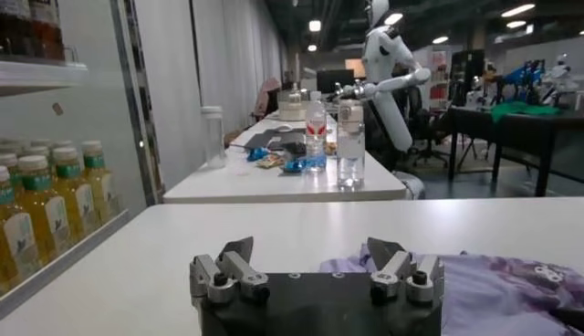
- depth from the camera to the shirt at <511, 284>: 1 foot.
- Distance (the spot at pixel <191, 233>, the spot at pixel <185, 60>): 8 feet.
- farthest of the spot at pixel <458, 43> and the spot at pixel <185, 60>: The spot at pixel <458, 43>.
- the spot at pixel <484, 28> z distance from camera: 20 feet.
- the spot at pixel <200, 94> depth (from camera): 10 feet.
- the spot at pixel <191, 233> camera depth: 2 feet.
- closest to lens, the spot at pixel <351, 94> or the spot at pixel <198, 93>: The spot at pixel <351, 94>.
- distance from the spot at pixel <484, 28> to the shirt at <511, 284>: 24 feet.
